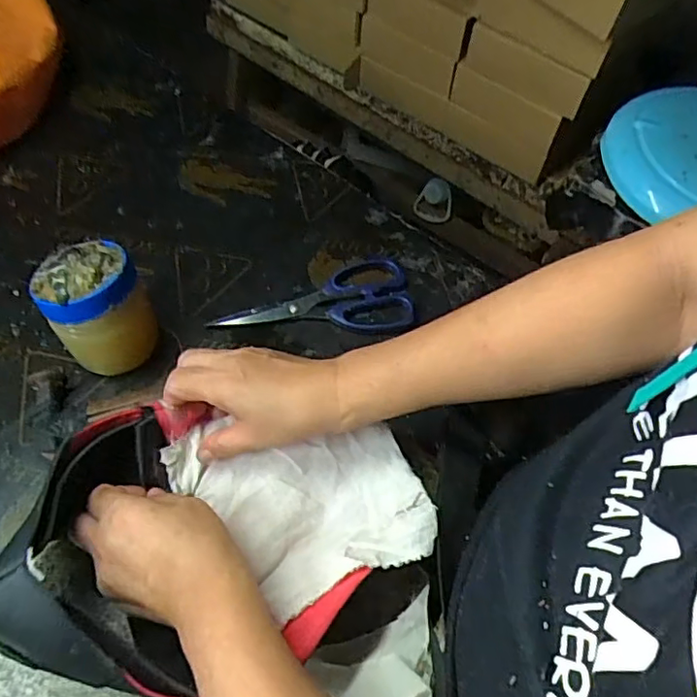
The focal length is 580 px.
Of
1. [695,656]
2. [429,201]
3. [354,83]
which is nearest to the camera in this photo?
[695,656]

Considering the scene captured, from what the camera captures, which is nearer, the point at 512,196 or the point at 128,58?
the point at 128,58

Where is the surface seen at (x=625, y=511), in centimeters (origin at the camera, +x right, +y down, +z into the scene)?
(12.2, 7.1, 25.3)

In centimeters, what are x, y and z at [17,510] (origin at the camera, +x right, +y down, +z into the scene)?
(-25.7, 12.6, 44.8)

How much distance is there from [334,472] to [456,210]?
0.983 m

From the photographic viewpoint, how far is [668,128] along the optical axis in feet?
2.480

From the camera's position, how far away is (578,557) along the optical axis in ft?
0.824

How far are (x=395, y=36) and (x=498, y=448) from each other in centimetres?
87.2

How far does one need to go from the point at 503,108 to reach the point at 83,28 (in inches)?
26.50

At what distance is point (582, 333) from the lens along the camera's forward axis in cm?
31.9

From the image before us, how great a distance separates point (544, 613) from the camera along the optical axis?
0.799 ft

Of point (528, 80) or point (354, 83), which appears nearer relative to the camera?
point (528, 80)

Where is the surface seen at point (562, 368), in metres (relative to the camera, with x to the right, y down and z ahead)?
(0.124, 0.012, 0.333)

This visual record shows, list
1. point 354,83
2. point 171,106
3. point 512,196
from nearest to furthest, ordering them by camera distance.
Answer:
point 171,106 < point 512,196 < point 354,83

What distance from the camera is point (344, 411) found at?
37.0cm

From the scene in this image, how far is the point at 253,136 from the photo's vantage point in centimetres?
68.1

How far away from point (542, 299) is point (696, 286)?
2.97 inches

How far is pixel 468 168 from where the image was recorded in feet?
3.658

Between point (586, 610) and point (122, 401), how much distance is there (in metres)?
0.371

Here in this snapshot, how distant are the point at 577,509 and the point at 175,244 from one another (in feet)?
1.539

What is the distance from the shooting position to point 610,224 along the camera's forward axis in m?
0.786

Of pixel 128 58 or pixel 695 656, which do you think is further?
pixel 128 58

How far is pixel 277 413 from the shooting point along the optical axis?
14.72 inches
